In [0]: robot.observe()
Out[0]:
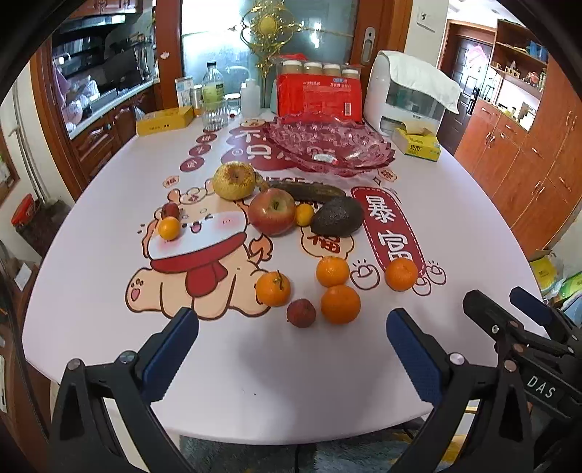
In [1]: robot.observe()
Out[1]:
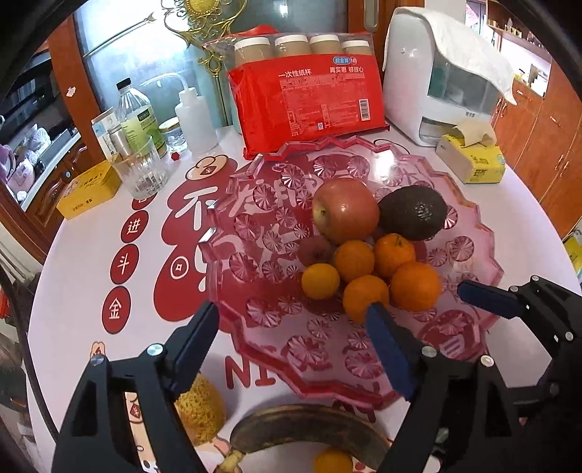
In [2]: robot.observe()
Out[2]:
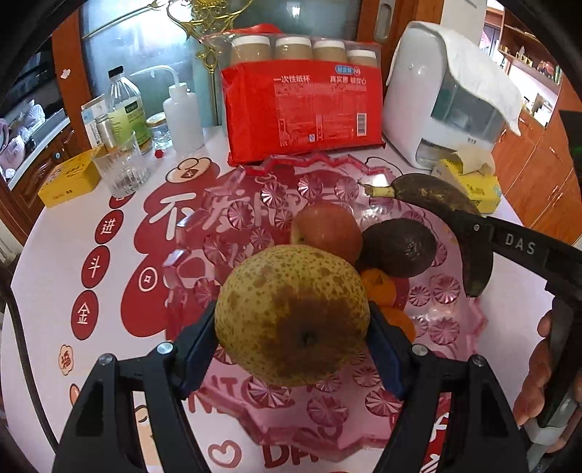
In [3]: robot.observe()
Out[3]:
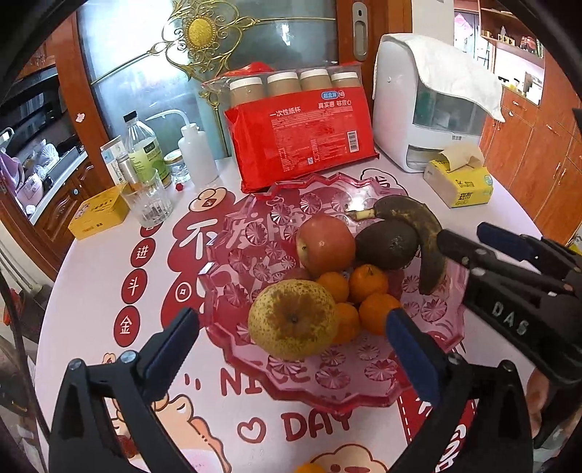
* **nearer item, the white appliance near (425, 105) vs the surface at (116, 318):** the surface at (116, 318)
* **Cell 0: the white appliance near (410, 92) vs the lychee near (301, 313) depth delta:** 0.262 metres
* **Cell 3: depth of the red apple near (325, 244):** 0.235 metres
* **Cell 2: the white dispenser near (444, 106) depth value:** 0.244 metres
